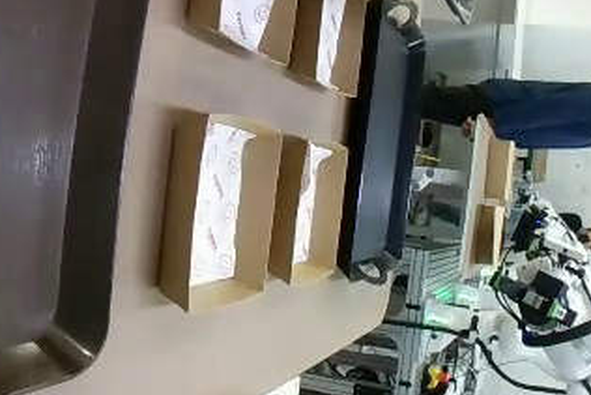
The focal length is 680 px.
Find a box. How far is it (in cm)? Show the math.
Location: (262, 148)
Endpoints: (206, 310), (230, 116)
Size in pixels = sqrt((230 - 206)^2 + (310 - 116)^2) = 195 px
Physical size: about 15.7 cm
Depth = focal length * physical size / size in pixels = 680 * 15.7 / 195 = 54.7 cm
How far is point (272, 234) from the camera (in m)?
0.654
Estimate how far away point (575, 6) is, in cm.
418.8
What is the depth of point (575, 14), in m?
4.184
